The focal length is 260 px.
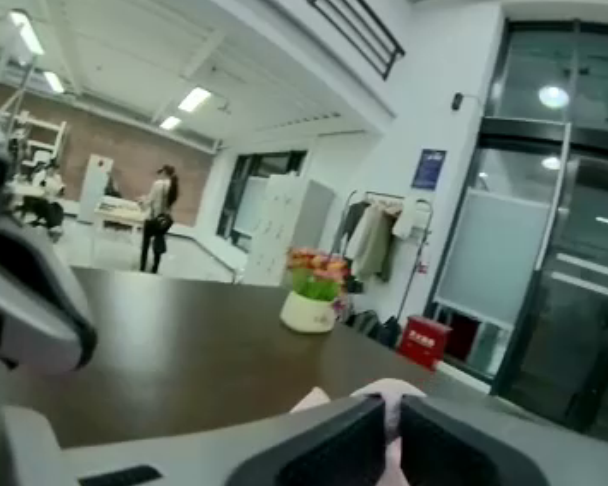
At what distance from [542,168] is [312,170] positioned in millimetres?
3003

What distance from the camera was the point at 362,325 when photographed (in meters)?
2.057

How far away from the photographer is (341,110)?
2.806 meters

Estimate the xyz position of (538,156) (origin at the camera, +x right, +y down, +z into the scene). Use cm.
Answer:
(216.2, -94.0, 177.9)

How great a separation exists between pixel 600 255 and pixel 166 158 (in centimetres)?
806.4

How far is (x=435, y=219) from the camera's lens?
2.203 m

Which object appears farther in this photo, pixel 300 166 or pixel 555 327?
pixel 300 166

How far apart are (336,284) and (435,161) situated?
91.17 inches

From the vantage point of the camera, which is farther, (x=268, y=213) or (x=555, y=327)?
(x=268, y=213)

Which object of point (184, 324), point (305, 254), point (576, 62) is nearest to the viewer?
point (184, 324)

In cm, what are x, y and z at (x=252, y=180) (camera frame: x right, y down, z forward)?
(-118.4, -140.4, 610.1)

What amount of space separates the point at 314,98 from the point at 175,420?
3.719 m

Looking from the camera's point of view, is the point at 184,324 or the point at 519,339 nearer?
the point at 184,324

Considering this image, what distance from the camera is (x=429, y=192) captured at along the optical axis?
7.610ft

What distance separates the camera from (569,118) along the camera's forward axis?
1.570 m

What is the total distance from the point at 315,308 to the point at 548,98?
3.210 metres

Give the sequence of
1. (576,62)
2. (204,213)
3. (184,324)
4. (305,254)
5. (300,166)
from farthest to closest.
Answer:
(204,213) → (300,166) → (576,62) → (305,254) → (184,324)

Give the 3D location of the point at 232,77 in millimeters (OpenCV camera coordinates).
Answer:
(-1078, -2213, 3407)

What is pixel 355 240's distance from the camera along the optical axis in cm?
229.1

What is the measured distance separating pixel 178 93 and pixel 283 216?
114.75 inches

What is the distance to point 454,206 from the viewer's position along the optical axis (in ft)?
7.478

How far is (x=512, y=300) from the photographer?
5.757 feet

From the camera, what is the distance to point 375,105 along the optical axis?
2.749m
